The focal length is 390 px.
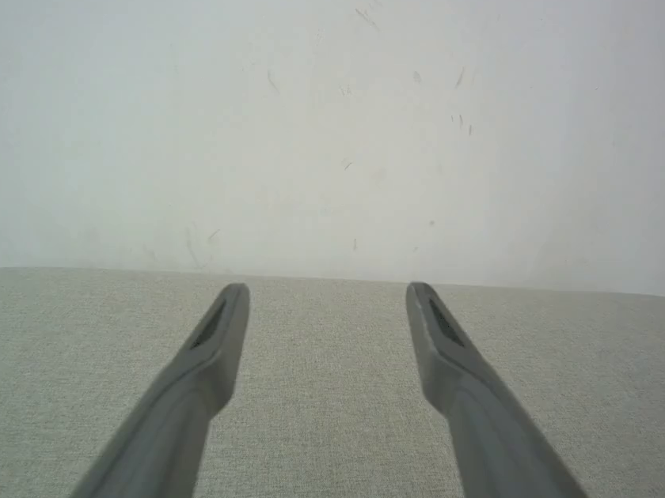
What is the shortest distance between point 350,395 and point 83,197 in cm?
53.1

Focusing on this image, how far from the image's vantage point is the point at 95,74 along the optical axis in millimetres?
531

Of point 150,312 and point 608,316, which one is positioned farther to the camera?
point 608,316

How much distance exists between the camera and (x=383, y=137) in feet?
1.953

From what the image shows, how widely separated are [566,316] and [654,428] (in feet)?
0.596

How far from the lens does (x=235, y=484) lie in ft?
0.724

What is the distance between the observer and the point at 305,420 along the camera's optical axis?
10.47 inches

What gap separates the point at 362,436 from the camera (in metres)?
0.257

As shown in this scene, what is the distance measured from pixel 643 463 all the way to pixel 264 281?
15.42 inches

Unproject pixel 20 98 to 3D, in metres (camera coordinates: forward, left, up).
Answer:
(0.533, 0.427, 0.207)

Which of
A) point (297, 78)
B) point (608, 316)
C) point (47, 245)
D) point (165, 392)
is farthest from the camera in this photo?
point (47, 245)

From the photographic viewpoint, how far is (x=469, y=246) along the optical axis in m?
0.682

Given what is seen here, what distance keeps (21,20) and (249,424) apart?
0.588 m

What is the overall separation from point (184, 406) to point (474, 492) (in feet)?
0.177

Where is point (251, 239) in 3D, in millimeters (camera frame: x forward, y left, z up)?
(644, 133, 16)

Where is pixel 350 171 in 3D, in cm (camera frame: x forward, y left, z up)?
(61.2, -2.8, 12.2)

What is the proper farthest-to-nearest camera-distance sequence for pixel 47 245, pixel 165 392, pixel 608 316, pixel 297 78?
pixel 47 245, pixel 297 78, pixel 608 316, pixel 165 392

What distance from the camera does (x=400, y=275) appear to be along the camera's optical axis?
692 mm

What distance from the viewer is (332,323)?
1.271 feet

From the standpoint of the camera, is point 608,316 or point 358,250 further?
point 358,250

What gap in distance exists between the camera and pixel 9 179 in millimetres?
575

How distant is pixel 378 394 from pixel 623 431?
194 mm

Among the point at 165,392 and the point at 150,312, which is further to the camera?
the point at 150,312
